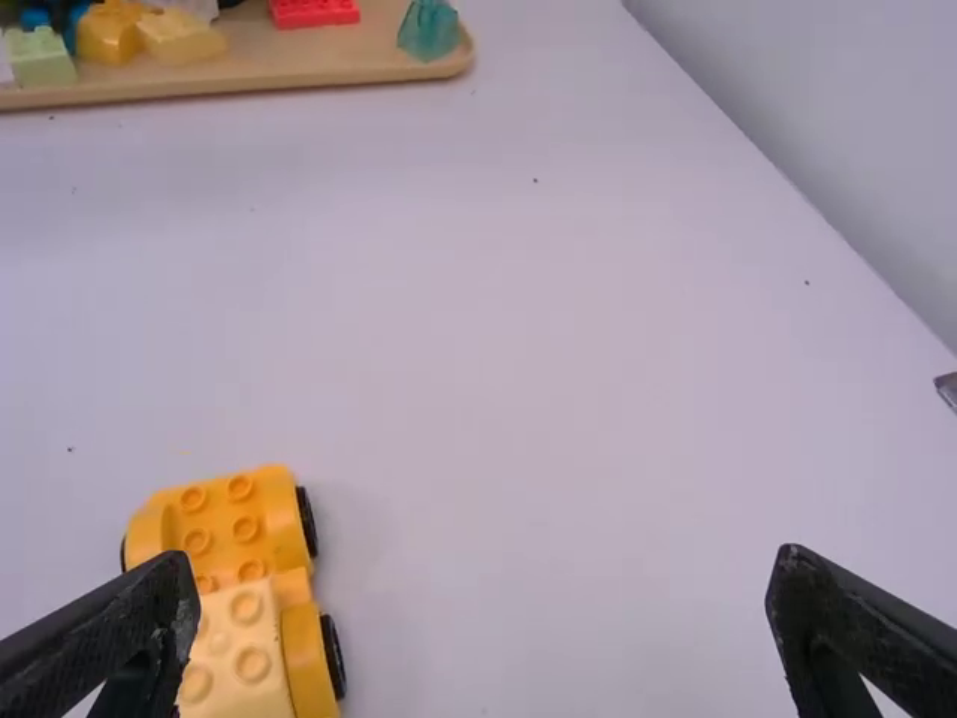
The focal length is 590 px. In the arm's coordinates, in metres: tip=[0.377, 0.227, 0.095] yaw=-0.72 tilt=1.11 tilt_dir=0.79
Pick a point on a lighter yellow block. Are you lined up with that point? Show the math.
Lighter yellow block: pixel (177, 38)
Going straight down, the gripper lands at: (439, 701)
Offset right in the image ≈ -0.193 m
Offset up in the image ≈ 0.378 m
Image right, in the arm's axes = (cos(yaw), sin(yaw)) = (cos(-0.72), sin(-0.72)) = (0.752, -0.659)
Image up, in the arm's axes = (-sin(yaw), cos(yaw)) = (0.659, 0.752)
Move = offset right * image right + offset up * image up = -0.193 * (0.752, -0.659) + 0.378 * (0.659, 0.752) = (0.104, 0.411) m
Goal = tip + move = (0.377, 0.227) + (0.104, 0.411) = (0.481, 0.638) m
Length of the move = sqrt(0.104^2 + 0.411^2) = 0.424 m
Lined up (within 0.02 m)? 0.424 >= 0.02, so no
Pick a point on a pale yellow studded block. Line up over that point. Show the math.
Pale yellow studded block: pixel (234, 676)
Going straight down, the gripper lands at: (439, 701)
Offset right in the image ≈ -0.060 m
Offset up in the image ≈ 0.000 m
Image right, in the arm's axes = (cos(yaw), sin(yaw)) = (cos(-0.72), sin(-0.72)) = (0.752, -0.659)
Image up, in the arm's axes = (-sin(yaw), cos(yaw)) = (0.659, 0.752)
Move = offset right * image right + offset up * image up = -0.060 * (0.752, -0.659) + 0.000 * (0.659, 0.752) = (-0.045, 0.040) m
Goal = tip + move = (0.377, 0.227) + (-0.045, 0.040) = (0.332, 0.267) m
Length of the move = sqrt((-0.045)^2 + 0.040^2) = 0.060 m
Lined up before moving (within 0.02 m)? 0.060 >= 0.02, so no
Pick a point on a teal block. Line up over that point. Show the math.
Teal block: pixel (429, 26)
Going straight down, the gripper lands at: (439, 701)
Offset right in the image ≈ -0.029 m
Offset up in the image ≈ 0.423 m
Image right, in the arm's axes = (cos(yaw), sin(yaw)) = (cos(-0.72), sin(-0.72)) = (0.752, -0.659)
Image up, in the arm's axes = (-sin(yaw), cos(yaw)) = (0.659, 0.752)
Move = offset right * image right + offset up * image up = -0.029 * (0.752, -0.659) + 0.423 * (0.659, 0.752) = (0.257, 0.337) m
Goal = tip + move = (0.377, 0.227) + (0.257, 0.337) = (0.634, 0.564) m
Length of the move = sqrt(0.257^2 + 0.337^2) = 0.424 m
Lined up before moving (within 0.02 m)? 0.424 >= 0.02, so no
